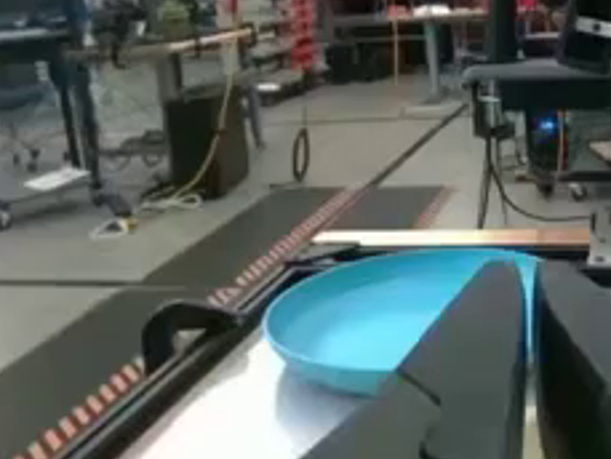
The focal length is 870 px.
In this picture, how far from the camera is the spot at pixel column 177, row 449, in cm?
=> ~58 centimetres
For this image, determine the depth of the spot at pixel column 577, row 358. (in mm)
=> ~79 millimetres
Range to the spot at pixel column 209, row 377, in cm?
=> ~67 centimetres
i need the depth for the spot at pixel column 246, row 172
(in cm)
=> ~420 centimetres
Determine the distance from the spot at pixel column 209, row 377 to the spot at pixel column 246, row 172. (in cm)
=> ~356 centimetres
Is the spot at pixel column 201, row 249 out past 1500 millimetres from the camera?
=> yes
